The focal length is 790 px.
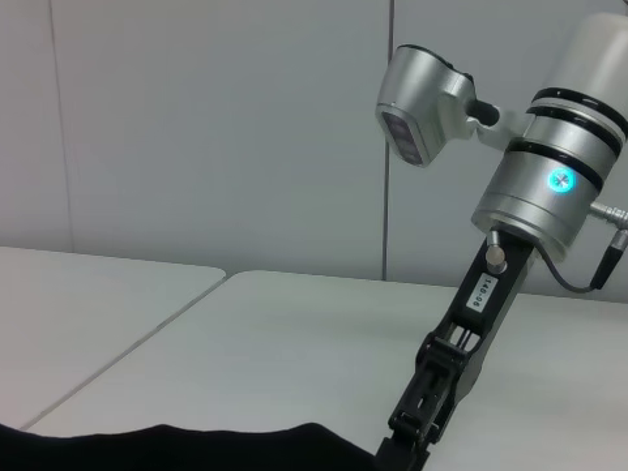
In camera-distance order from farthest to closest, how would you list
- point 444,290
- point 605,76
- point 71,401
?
point 444,290, point 71,401, point 605,76

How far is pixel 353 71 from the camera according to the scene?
83.1cm

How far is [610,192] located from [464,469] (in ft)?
1.334

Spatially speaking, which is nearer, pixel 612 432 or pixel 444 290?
pixel 612 432

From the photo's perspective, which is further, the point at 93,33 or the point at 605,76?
the point at 93,33

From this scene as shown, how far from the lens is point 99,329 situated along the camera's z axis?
2.345 feet

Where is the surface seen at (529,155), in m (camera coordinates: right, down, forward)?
(0.124, -0.046, 0.466)

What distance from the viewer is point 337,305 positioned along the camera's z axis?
2.555 feet

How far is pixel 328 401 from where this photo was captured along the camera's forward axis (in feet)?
1.905

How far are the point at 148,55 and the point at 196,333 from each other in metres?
0.343

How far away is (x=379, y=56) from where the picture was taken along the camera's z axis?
0.821 metres

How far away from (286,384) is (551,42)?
0.424 metres

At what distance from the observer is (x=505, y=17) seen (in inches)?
30.81

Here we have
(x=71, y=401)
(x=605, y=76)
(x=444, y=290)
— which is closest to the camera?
(x=605, y=76)

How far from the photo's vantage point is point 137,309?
0.761m

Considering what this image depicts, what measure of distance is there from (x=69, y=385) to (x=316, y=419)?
0.194 m

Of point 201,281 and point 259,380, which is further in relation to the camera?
point 201,281

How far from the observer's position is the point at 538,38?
0.781 metres

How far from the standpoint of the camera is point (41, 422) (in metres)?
0.545

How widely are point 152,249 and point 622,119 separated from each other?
61.0 cm

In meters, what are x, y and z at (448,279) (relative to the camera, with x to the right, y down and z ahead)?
(0.144, 0.048, 0.861)

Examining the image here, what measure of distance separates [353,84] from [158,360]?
0.362 m

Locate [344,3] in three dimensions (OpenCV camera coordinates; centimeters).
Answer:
(3.0, -23.5, 81.5)
